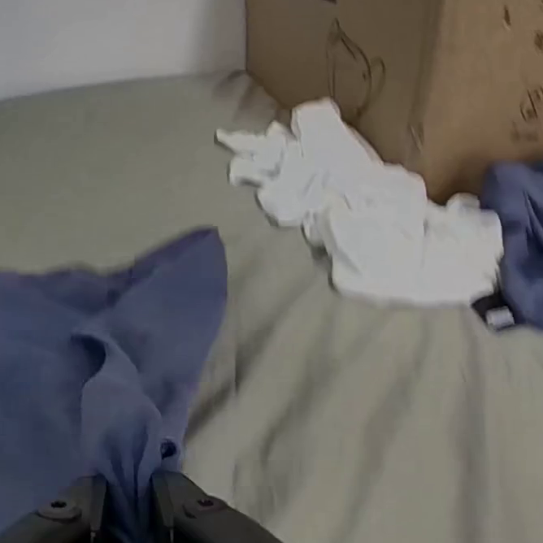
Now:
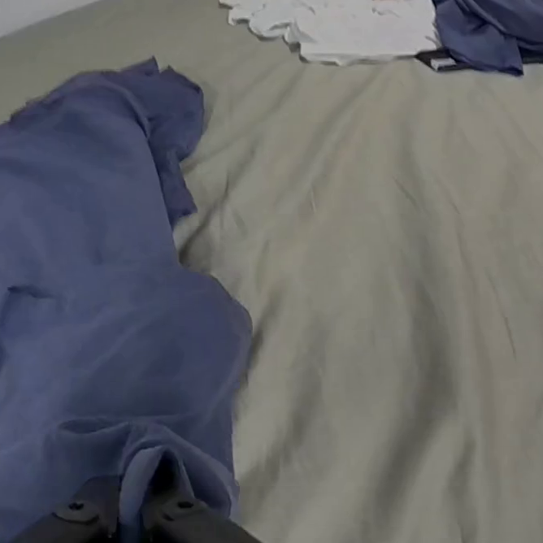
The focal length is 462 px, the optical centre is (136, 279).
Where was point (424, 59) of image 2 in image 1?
[480, 311]
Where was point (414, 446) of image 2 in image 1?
out of view
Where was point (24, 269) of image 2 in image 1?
out of view
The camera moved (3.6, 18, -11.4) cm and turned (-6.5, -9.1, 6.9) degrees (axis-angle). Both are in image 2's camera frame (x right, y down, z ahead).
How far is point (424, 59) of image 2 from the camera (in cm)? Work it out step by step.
In image 1: (480, 311)
Lens distortion: too large to triangulate
Depth ≈ 38.1 cm
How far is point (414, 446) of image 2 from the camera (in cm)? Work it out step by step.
In image 1: out of view, so can't triangulate
Depth ≈ 17.0 cm
